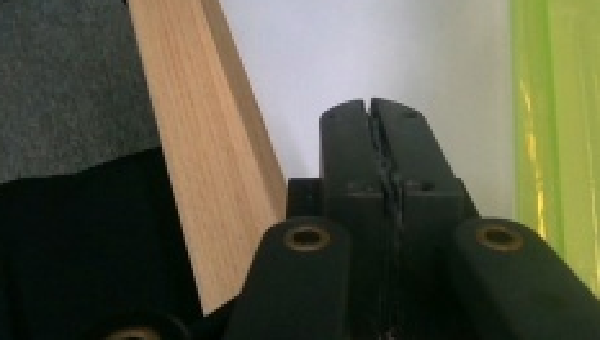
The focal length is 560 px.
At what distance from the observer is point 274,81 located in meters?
0.165

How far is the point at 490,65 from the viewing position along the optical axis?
15.9cm

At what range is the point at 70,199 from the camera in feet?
1.000

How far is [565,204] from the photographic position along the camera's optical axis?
138 mm

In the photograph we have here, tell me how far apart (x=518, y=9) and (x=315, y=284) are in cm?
13.4

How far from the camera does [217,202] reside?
172 millimetres

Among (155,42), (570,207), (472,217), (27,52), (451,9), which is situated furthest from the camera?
(27,52)

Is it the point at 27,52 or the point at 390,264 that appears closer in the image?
the point at 390,264

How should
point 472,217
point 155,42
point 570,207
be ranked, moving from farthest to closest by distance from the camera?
point 155,42 → point 570,207 → point 472,217

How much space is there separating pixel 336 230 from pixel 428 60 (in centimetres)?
10.2

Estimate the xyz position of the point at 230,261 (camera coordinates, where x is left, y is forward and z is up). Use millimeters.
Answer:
(20, 164, -26)

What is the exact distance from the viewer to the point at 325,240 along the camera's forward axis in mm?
73

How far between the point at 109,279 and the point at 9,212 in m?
0.077

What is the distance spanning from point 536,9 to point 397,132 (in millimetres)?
100

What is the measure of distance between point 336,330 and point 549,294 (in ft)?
0.077

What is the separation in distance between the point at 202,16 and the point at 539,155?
0.123 m

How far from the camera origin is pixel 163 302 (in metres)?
0.270

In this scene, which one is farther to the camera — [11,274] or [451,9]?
[11,274]

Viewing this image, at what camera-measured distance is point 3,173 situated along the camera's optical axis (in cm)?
93.0

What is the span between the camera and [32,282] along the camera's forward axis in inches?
10.81

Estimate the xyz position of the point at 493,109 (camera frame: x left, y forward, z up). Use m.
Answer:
(-0.054, 0.153, 0.017)

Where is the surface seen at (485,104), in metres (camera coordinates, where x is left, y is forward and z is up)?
(-0.052, 0.154, 0.019)

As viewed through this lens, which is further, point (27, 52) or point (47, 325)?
point (27, 52)
